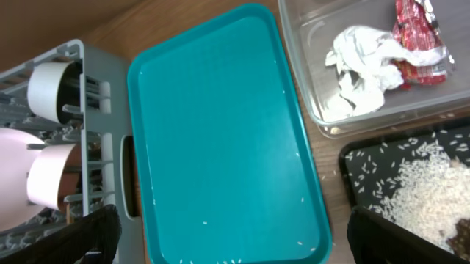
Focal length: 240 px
What lateral offset do the fingertips have to make up to be aligned with the teal tray seen at (232, 201)? -> left: 0.1 inches
How would the gripper need to translate, in its own coordinates, for its tips to touch the red wrapper seen at (413, 31)? -> right: 8.4 inches, up: 2.4 inches and forward: 9.2 inches
Need the left-right offset of the black tray seen at (456, 127) wrt the fingertips. -> right: 10.3 inches
